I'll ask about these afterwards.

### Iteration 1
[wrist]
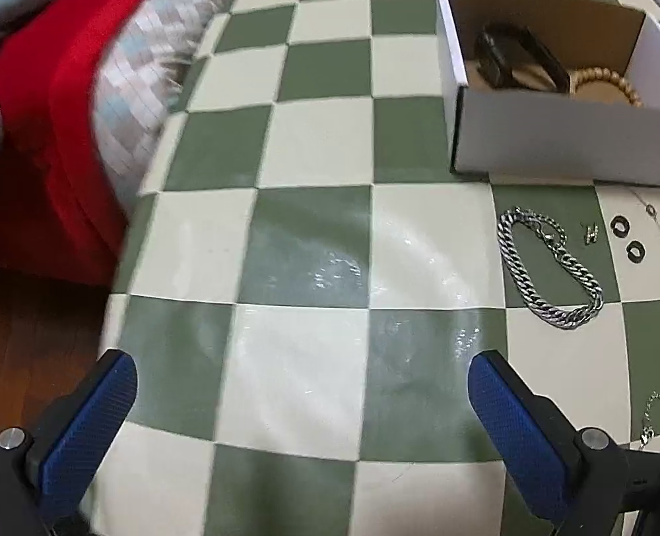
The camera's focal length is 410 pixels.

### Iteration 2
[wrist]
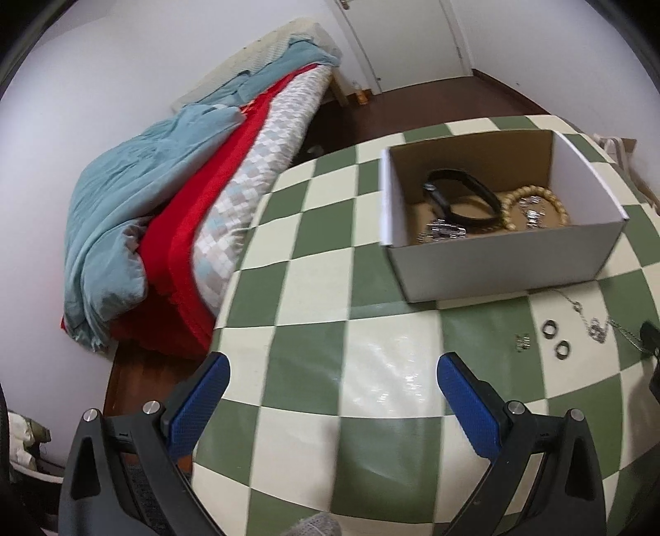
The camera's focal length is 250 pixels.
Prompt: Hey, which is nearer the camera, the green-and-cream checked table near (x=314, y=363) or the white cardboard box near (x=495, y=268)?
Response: white cardboard box

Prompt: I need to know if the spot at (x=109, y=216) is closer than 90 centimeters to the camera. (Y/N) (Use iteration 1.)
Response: Y.

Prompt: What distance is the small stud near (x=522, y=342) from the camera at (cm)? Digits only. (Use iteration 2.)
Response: 13.6

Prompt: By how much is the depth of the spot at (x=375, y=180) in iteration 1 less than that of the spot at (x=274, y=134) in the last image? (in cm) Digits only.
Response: 34.4

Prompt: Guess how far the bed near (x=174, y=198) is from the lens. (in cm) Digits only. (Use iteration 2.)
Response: 50.3

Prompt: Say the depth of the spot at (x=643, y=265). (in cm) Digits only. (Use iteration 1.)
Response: 19.3

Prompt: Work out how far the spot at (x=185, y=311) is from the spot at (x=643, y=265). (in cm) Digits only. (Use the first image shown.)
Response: 28.0

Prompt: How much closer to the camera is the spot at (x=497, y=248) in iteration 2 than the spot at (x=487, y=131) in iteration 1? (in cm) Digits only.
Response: 7.8

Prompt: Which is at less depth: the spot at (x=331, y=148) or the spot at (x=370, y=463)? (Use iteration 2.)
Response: spot at (x=370, y=463)

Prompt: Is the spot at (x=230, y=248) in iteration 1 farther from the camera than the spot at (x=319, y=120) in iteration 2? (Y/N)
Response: N.

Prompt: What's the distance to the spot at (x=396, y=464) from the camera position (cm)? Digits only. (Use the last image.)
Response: 13.0

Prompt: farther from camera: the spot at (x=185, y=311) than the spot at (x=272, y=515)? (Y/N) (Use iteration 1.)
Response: Y.

